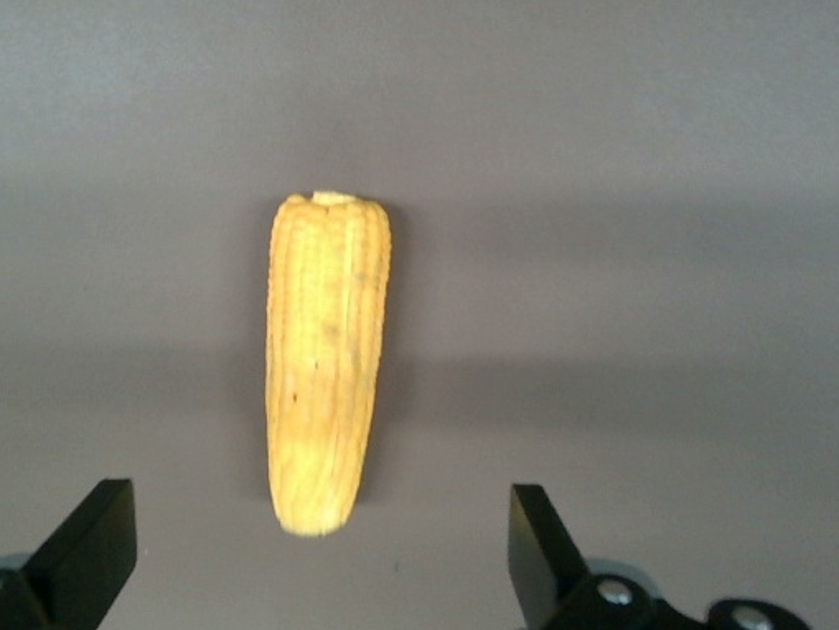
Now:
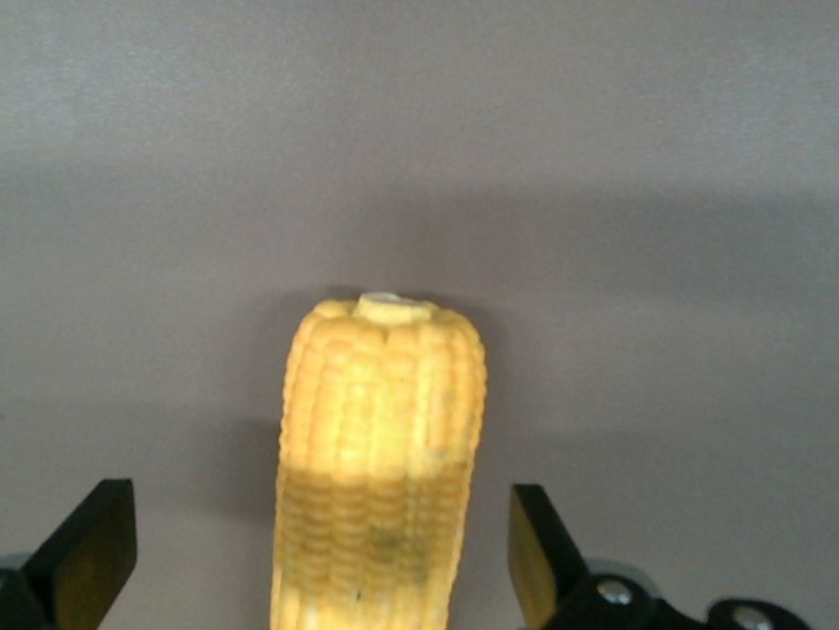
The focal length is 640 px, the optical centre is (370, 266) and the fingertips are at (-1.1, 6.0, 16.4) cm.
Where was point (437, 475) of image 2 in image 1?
[360, 291]
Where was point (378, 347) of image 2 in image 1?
[323, 215]
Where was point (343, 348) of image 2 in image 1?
[303, 217]
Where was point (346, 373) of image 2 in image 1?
[305, 230]
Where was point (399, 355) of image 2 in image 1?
[335, 218]
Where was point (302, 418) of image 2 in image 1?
[280, 262]
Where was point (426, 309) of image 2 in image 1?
[353, 197]
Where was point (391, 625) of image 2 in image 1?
[336, 409]
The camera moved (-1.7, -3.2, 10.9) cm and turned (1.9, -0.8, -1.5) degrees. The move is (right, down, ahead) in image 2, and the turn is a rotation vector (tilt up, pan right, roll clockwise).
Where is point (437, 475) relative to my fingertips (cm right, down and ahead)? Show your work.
In image 1: (360, 291)
Lens distortion: small
Without the rotation = (360, 291) rotated by (-1.9, 0.8, 1.5) degrees = (368, 312)
Parallax in y = 312 - 475 = -163 px
Pixels from centre = 312 - 266 = 46 px
Depth = (focal length * move down - pixels from centre * move ahead) / parallax = (640 * (-3.2) - 46 * 10.9) / (-163) = (-2048 - 501.4) / (-163) = -2549.4 / (-163) = 15.6 cm
Right of the camera = (x - centre x) * depth / focal length = (437 - 370) * 15.6 / 640 = 1.6 cm
Down from the camera = (y - centre y) * depth / focal length = (475 - 266) * 15.6 / 640 = 5.1 cm
From the fingertips = (right, down, depth) - fingertips = (1.6, 5.1, 15.6) - (-1.1, 6.0, 16.4) = (2.7, -0.9, -0.8) cm
If I closed now, would that point be between the fingertips? maybe
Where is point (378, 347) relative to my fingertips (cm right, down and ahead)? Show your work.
In image 1: (323, 215)
Lens distortion: small
Without the rotation = (323, 215) rotated by (-1.9, 0.8, 1.5) degrees = (333, 235)
Parallax in y = 235 - 347 = -112 px
Pixels from centre = 235 - 266 = -31 px
Depth = (focal length * move down - pixels from centre * move ahead) / parallax = (640 * (-3.2) - (-31) * 10.9) / (-112) = (-2048 - (-337.9)) / (-112) = -1710.1 / (-112) = 15.3 cm
Right of the camera = (x - centre x) * depth / focal length = (378 - 370) * 15.3 / 640 = 0.2 cm
Down from the camera = (y - centre y) * depth / focal length = (347 - 266) * 15.3 / 640 = 1.9 cm
From the fingertips = (right, down, depth) - fingertips = (0.2, 1.9, 15.3) - (-1.1, 6.0, 16.4) = (1.3, -4.1, -1.1) cm
If I closed now, would that point be between the fingertips? no
